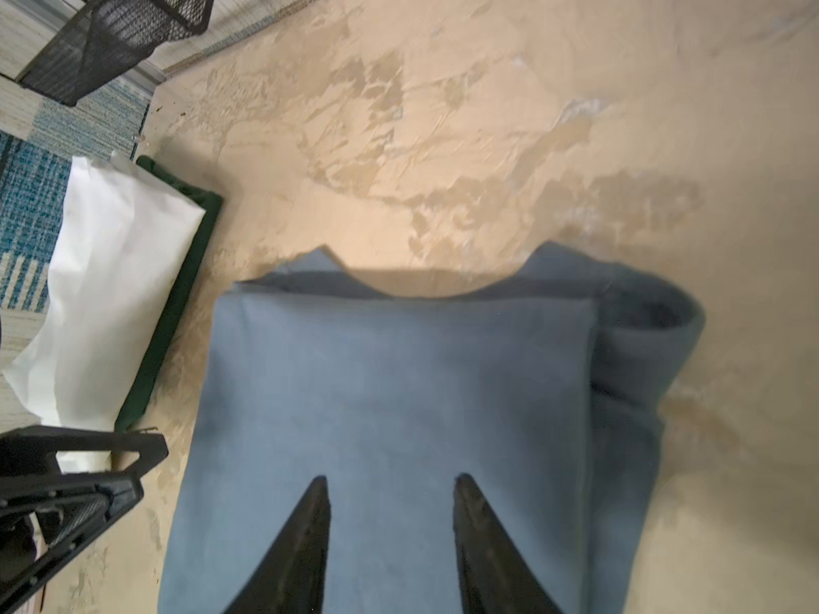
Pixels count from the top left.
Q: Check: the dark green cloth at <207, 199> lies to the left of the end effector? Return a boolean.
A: true
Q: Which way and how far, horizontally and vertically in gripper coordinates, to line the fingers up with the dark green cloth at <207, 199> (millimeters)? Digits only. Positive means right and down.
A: [-165, -25]
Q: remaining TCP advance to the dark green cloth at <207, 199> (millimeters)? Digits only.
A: 265
